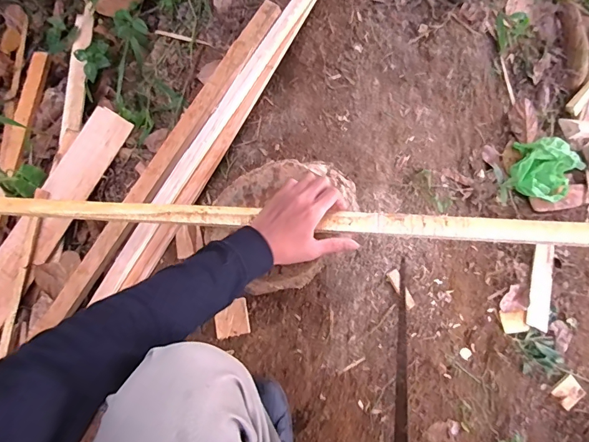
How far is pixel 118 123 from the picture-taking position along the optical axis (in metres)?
0.896

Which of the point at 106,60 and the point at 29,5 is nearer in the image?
the point at 106,60

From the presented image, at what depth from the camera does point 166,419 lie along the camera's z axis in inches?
11.55

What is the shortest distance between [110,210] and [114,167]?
12.48 inches

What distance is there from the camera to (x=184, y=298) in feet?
1.426

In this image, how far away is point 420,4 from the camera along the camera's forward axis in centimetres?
84.2

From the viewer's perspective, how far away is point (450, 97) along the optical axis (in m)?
0.845

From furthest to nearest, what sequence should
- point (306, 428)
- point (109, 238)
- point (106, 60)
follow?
point (106, 60)
point (109, 238)
point (306, 428)

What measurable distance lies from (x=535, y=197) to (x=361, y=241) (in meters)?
0.485

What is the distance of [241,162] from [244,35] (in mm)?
258

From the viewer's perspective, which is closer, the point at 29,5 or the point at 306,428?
the point at 306,428

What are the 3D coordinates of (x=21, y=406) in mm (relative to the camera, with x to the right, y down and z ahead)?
(-198, 134, 301)

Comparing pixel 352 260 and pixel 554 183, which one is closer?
pixel 352 260

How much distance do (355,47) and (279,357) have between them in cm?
61.1

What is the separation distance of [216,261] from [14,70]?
3.255ft

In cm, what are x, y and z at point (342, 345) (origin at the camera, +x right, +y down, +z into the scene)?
(8.6, 22.0, 72.3)

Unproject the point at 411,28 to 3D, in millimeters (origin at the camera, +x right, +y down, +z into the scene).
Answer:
(240, -394, 837)

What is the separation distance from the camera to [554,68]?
97.8 cm

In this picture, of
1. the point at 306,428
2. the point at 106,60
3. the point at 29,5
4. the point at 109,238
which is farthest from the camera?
the point at 29,5

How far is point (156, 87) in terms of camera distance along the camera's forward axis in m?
0.875

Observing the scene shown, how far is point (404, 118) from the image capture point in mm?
823

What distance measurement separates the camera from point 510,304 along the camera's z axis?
2.836 feet

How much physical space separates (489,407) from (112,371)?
2.499 feet
